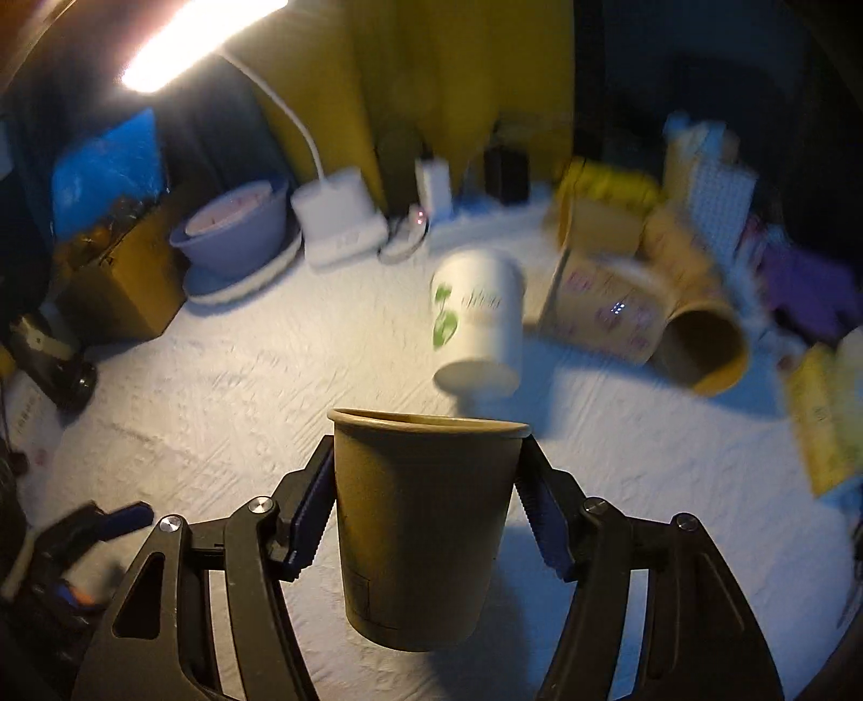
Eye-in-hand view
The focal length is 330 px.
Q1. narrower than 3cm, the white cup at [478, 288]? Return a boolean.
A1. False

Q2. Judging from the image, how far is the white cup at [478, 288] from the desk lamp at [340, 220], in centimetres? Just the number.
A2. 23.9

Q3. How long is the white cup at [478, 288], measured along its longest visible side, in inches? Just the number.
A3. 3.9

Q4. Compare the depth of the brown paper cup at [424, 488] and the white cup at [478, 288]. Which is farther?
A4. white cup

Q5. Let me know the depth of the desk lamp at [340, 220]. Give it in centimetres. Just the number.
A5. 36.1

